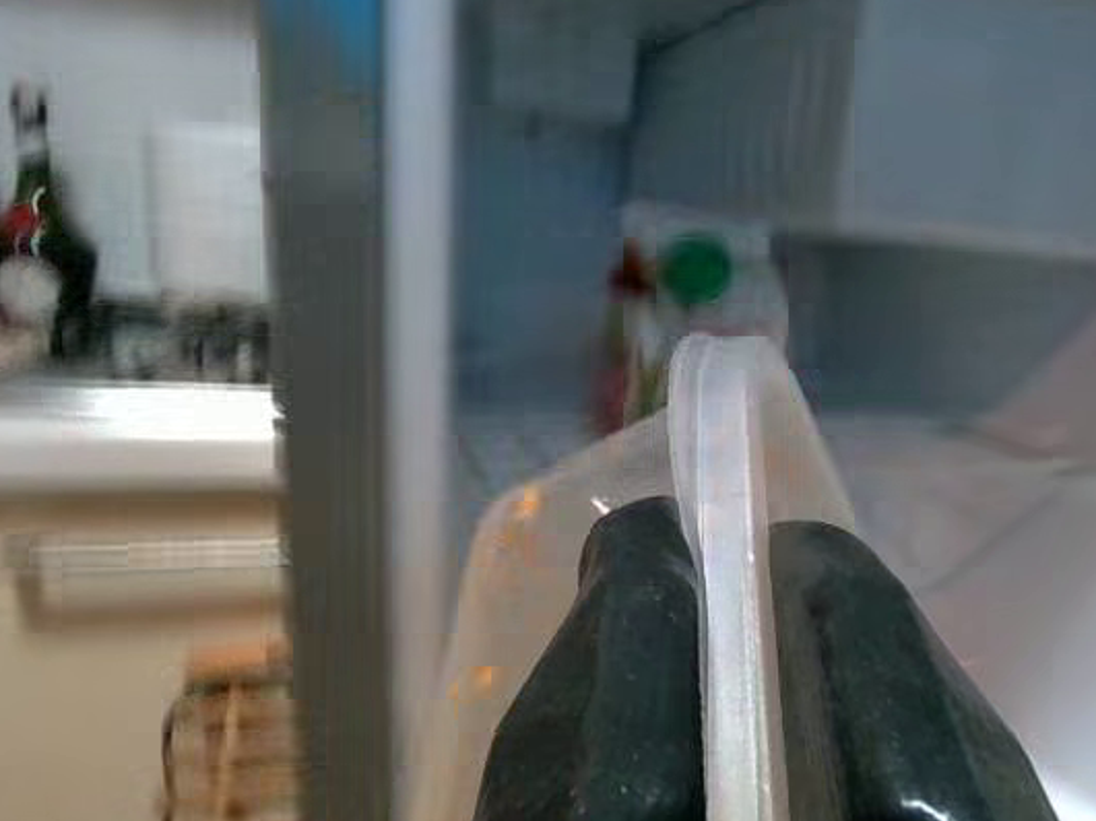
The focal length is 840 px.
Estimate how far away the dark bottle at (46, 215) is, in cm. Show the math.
Real span: about 21.8 cm
Edges: (46, 104), (46, 324)
Apparent span = 324 - 104 = 220 px
Depth = focal length * real span / apparent span = 840 * 21.8 / 220 = 83.2 cm
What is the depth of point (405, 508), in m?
0.199
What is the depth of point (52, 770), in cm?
56.6
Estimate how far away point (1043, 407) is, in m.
0.449
